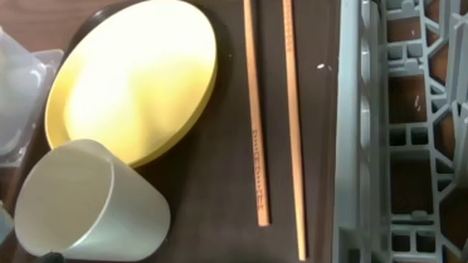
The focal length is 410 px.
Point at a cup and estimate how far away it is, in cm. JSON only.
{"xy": [78, 222], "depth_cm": 27.1}
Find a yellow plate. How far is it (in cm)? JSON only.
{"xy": [133, 83], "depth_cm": 39.5}
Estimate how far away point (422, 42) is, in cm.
28.9
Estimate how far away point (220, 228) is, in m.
0.297
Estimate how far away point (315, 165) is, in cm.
29.0
